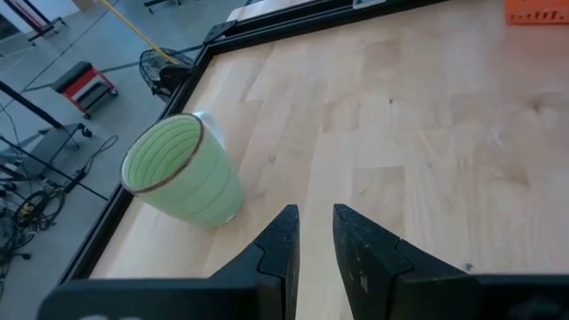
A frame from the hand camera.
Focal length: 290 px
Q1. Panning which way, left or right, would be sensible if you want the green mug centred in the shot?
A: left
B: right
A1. A

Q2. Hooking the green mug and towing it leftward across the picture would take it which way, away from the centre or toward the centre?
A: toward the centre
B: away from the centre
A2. B

